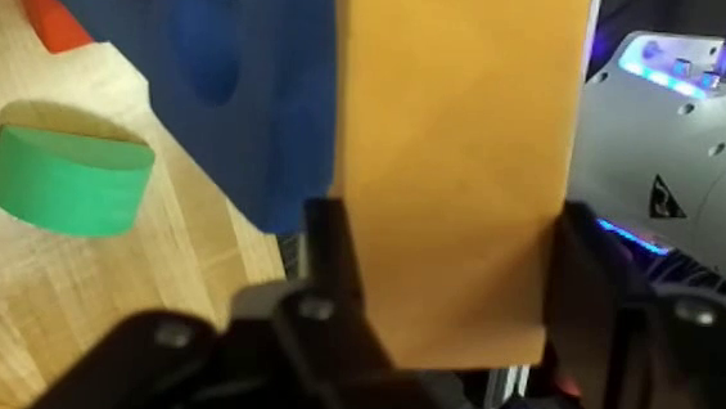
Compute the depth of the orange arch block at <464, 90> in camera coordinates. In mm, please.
152 millimeters

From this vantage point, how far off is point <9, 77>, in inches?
17.3 inches

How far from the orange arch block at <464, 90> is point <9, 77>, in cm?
34.5 centimeters

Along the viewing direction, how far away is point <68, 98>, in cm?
46.0 centimeters

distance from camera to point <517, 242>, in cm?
16.3 centimeters

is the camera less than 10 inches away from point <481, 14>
yes

